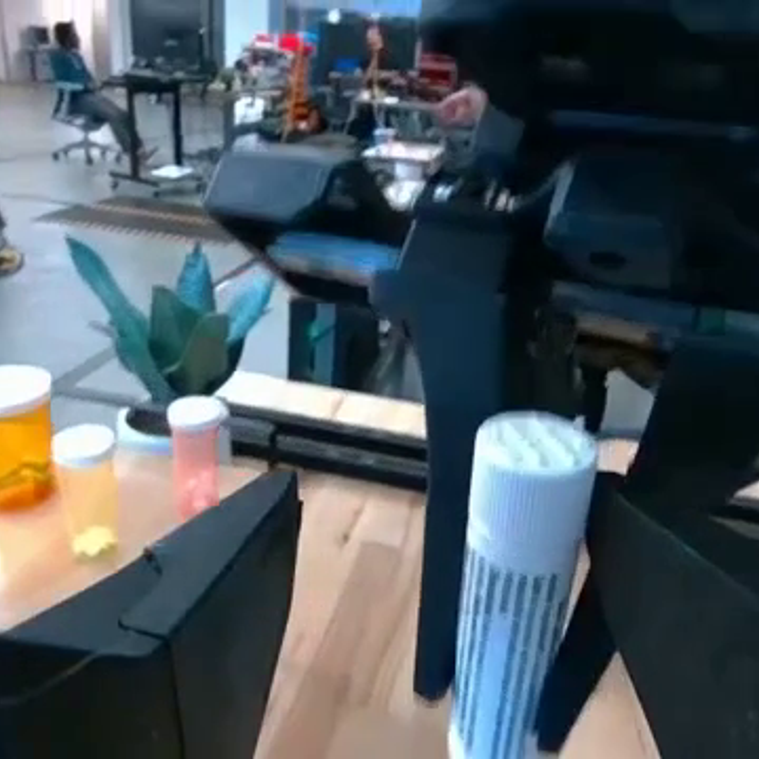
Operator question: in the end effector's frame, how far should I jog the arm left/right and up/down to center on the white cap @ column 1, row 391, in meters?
0.214 m to the left and 0.068 m down

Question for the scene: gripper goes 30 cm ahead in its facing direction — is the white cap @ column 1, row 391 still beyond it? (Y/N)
N

